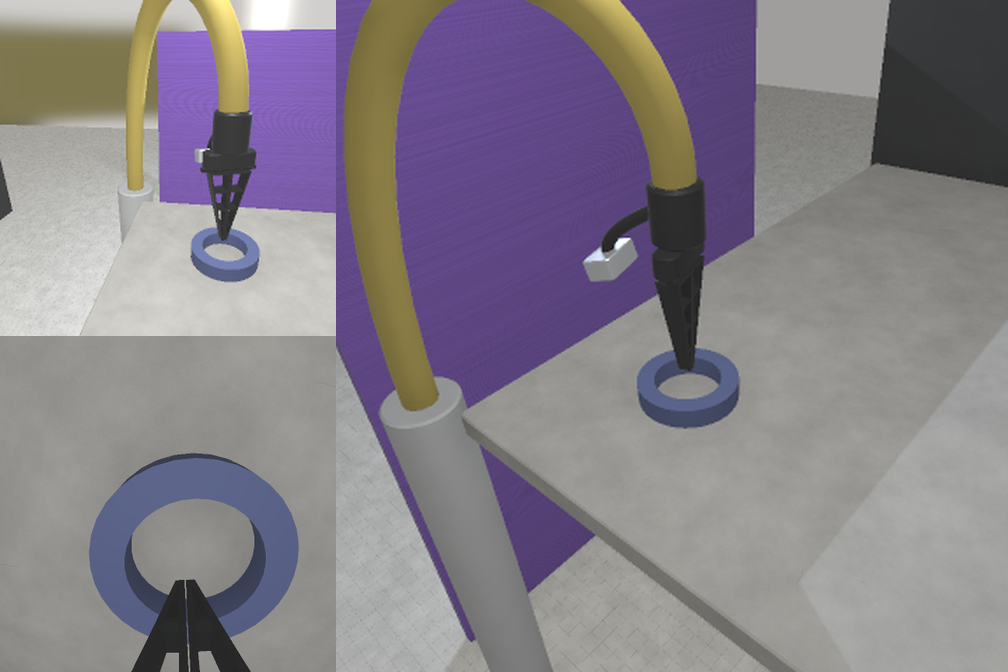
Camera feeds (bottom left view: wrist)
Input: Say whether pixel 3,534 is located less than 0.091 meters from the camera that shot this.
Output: No.
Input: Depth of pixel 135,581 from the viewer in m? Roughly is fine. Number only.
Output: 0.16
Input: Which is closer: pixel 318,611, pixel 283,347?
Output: pixel 283,347
